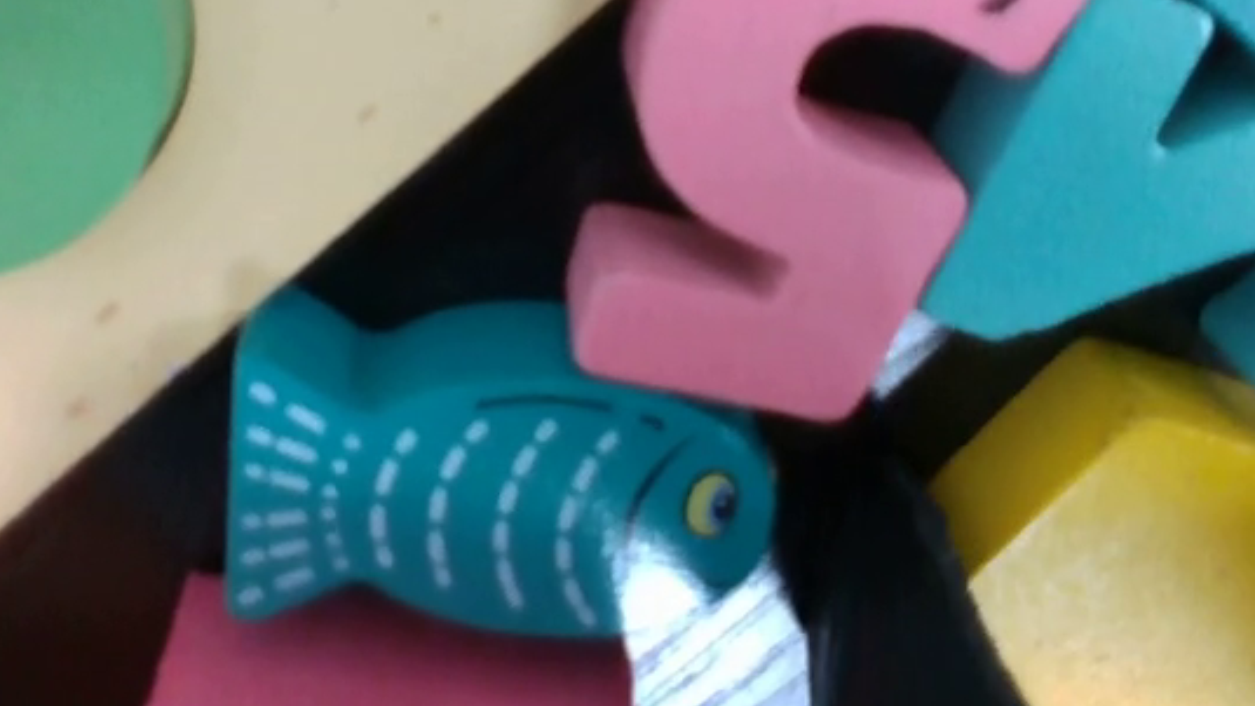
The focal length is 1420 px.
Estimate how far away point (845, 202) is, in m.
0.094
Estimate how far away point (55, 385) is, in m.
0.102
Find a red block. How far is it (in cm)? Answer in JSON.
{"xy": [362, 681], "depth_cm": 10.7}
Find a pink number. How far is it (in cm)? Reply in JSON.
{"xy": [770, 306], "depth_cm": 9.7}
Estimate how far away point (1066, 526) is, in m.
0.103
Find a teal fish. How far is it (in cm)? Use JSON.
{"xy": [435, 460], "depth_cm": 9.9}
